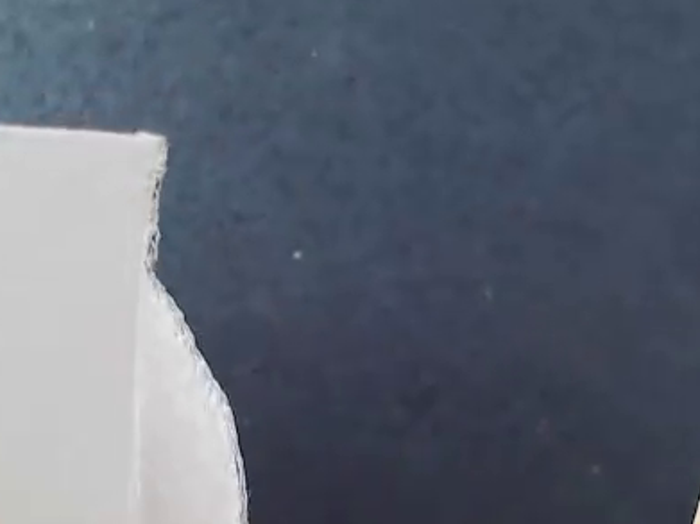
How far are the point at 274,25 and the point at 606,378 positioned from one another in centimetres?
16.5

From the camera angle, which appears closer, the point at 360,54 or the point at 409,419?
the point at 409,419

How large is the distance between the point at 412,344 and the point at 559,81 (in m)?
0.104

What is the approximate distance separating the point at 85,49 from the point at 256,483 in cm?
17.0

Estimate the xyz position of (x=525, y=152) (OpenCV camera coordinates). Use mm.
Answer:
(57, -36, 315)

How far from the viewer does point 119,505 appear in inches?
11.19

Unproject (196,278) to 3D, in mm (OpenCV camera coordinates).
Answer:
(-48, 5, 309)

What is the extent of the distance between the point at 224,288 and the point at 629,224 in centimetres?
13.0

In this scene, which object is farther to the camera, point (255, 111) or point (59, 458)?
point (255, 111)

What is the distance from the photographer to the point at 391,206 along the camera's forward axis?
1.024 feet

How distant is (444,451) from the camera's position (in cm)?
28.5

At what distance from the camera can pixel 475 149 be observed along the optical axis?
31.7cm

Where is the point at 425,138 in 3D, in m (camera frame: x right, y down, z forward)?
(0.024, -0.040, 0.319)

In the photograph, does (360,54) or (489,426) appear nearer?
(489,426)

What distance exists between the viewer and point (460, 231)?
308 mm

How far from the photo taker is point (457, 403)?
11.41 inches

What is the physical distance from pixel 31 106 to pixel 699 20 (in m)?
0.244

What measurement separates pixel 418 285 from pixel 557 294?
43 mm

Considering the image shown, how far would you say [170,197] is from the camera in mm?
319

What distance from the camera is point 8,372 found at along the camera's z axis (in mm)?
301

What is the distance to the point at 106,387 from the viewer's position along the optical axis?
29.7 cm
